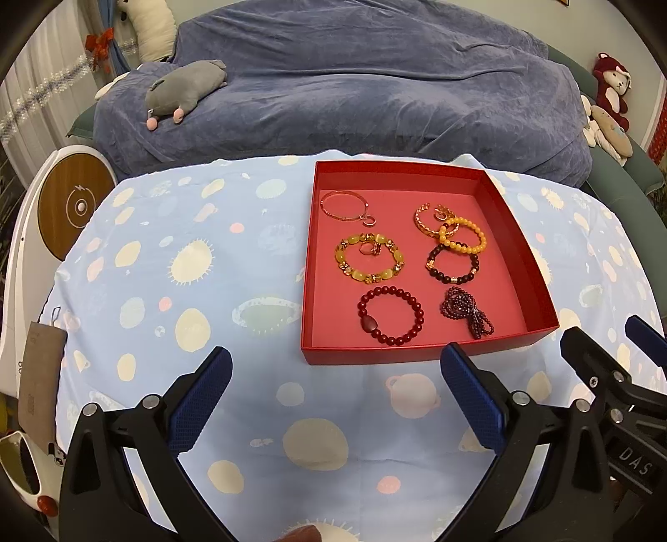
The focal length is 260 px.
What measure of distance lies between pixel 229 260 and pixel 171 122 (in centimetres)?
85.9

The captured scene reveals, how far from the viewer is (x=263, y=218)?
319mm

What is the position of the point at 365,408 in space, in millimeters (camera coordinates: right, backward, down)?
(26, -193, 116)

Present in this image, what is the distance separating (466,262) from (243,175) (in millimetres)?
352

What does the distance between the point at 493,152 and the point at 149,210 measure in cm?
102.4

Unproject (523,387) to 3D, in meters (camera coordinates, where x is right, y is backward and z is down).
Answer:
(0.191, -0.187, 0.117)

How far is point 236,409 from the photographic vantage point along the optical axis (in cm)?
19.1

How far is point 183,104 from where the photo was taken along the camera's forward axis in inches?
27.11

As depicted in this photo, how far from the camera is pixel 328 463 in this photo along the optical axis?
166mm

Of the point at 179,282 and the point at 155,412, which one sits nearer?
the point at 155,412

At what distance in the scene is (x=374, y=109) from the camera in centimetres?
69.9

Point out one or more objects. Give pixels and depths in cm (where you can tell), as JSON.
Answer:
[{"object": "blue-grey blanket", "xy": [354, 84], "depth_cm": 76.1}, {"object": "orange bead bracelet", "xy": [465, 236]}, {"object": "yellow stone bracelet", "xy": [369, 259]}, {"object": "light blue tablecloth", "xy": [209, 271], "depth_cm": 27.3}, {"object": "bunched purple bead strand", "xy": [467, 313]}, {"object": "dark red bead bracelet", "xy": [390, 315]}]

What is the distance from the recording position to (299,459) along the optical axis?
0.167m

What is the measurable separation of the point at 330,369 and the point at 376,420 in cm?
6.1

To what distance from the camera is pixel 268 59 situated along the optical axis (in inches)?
34.34

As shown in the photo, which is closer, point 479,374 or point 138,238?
point 479,374

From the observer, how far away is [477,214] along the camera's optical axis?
0.316 m
